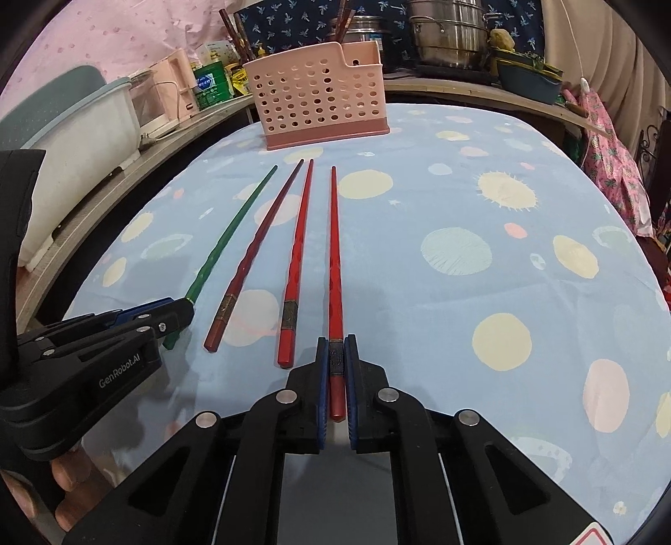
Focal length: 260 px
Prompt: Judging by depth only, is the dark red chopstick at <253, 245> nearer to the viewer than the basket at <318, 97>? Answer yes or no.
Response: yes

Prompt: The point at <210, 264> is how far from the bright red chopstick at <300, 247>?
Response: approximately 7.9 centimeters

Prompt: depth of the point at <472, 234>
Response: approximately 16.6 centimeters

